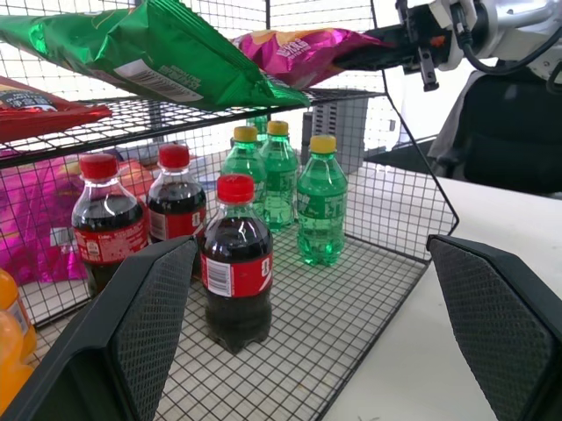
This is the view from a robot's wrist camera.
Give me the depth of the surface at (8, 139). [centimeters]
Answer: Approximately 12.4 cm
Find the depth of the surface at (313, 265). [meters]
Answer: Approximately 0.433 m
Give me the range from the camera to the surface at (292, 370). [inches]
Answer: Approximately 11.3 in
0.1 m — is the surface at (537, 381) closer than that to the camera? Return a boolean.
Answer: True
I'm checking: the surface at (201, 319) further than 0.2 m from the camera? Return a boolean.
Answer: True
